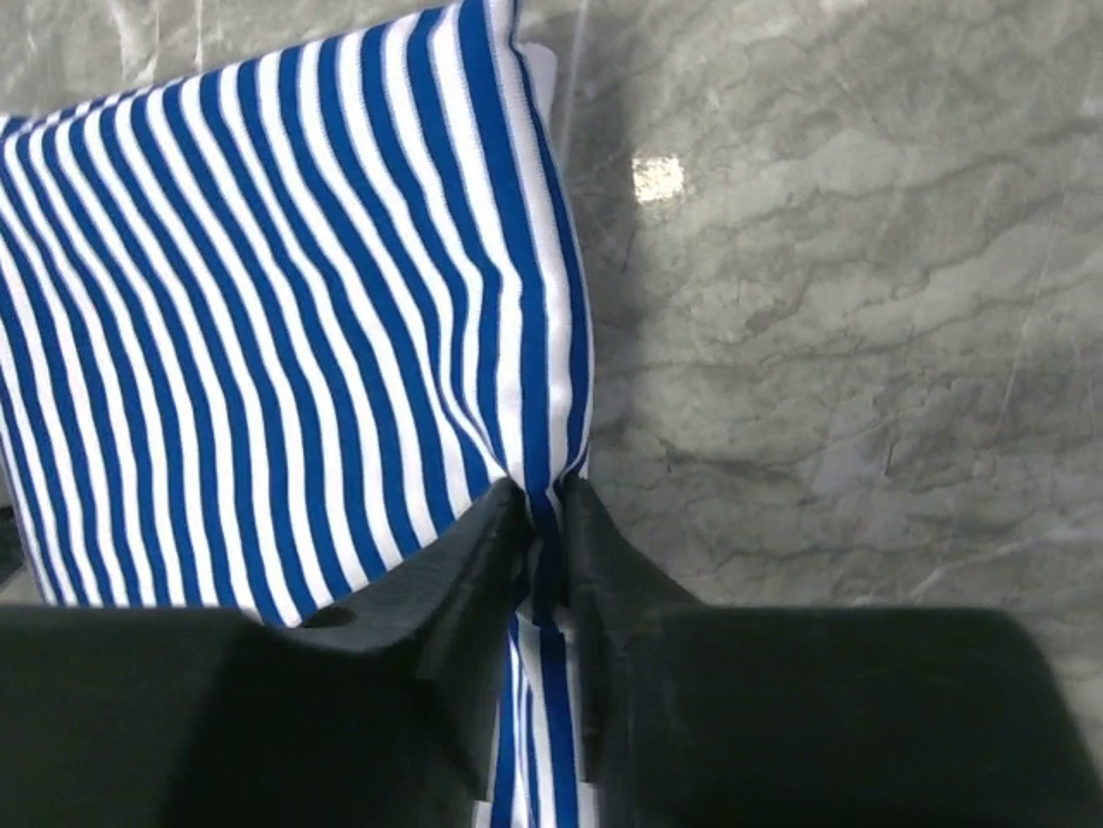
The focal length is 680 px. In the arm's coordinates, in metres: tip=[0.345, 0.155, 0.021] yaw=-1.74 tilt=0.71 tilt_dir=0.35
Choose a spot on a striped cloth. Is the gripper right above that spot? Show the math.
Striped cloth: at (297, 314)
Where the gripper would land: (559, 479)
Offset right in the image ≈ -0.058 m
Offset up in the image ≈ 0.037 m
Image right, in the arm's axes = (cos(yaw), sin(yaw)) = (cos(-1.74), sin(-1.74)) = (-0.168, -0.986)
Image up, in the arm's axes = (-sin(yaw), cos(yaw)) = (0.986, -0.168)
Move = offset right · image right + offset up · image up = -0.058 · (-0.168, -0.986) + 0.037 · (0.986, -0.168) = (0.046, 0.051) m
Goal = tip + move = (0.345, 0.155) + (0.046, 0.051) = (0.391, 0.206) m
Length of the move = √(0.046² + 0.051²) = 0.069 m
Lined up (within 0.02 m)? 0.069 ≥ 0.02, so no
